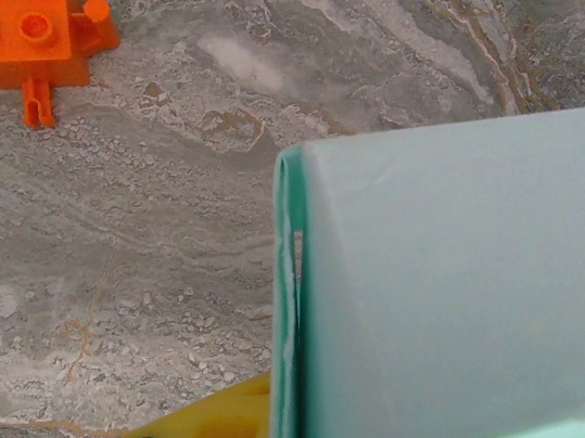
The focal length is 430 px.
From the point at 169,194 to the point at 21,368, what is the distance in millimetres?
73

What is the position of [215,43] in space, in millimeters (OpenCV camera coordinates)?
(-28, -64, 158)

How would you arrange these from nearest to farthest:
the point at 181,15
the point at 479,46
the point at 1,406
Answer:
1. the point at 1,406
2. the point at 181,15
3. the point at 479,46

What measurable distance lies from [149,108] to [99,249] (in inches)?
2.04

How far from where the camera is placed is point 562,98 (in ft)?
0.595

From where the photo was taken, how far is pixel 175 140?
0.151m

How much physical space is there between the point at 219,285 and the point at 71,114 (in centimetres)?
7.7

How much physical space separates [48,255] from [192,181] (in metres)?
0.053

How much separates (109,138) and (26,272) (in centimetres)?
5.2

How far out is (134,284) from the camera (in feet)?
0.469

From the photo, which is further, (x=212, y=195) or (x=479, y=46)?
(x=479, y=46)

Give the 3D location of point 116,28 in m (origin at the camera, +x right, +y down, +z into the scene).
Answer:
(-0.062, -0.067, 0.153)

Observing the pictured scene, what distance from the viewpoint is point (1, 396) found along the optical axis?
0.132 metres

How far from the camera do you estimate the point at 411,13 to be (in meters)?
0.174

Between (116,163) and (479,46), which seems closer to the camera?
(116,163)

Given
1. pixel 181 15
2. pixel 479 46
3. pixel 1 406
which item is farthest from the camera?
pixel 479 46

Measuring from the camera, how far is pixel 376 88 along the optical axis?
0.548 feet

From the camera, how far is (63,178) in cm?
14.3

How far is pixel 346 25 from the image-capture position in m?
0.168

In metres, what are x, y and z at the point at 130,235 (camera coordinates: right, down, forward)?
(-0.055, 0.006, 0.145)

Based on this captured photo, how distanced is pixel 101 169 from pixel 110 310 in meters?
0.048

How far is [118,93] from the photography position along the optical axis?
0.492 ft
